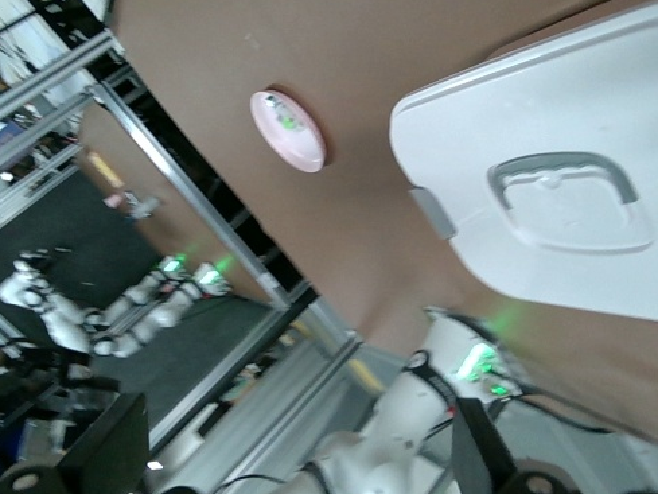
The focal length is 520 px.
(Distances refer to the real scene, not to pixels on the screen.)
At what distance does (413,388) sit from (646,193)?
0.738 meters

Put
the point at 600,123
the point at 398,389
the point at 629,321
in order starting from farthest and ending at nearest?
1. the point at 398,389
2. the point at 629,321
3. the point at 600,123

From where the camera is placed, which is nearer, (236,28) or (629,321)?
(629,321)

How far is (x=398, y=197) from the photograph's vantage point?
883 mm

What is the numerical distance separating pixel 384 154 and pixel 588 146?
1.627 feet

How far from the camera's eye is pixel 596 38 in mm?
282

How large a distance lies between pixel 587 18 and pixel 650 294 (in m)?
0.220

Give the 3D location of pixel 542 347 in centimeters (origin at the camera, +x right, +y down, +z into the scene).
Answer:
(37.0, 17.4, 89.8)

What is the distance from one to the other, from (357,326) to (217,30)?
38.75 inches

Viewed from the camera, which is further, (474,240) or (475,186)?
(474,240)

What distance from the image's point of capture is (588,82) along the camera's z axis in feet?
0.989

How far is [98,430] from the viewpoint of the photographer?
0.131 meters

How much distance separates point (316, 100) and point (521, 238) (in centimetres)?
49.4

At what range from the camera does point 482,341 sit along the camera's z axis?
1018 mm

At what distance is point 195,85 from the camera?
3.853ft

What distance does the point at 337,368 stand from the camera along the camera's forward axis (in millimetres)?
1813

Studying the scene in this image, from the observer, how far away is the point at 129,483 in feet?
0.463

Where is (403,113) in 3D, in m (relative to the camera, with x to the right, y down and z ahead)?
(0.065, -0.117, 0.451)

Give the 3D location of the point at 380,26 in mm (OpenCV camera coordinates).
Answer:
(62, -269, 619)

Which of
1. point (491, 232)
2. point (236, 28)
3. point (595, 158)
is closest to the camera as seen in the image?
point (595, 158)

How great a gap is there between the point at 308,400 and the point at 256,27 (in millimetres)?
1307

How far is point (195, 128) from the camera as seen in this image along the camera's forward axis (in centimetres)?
139.3

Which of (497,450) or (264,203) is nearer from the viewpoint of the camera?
(497,450)
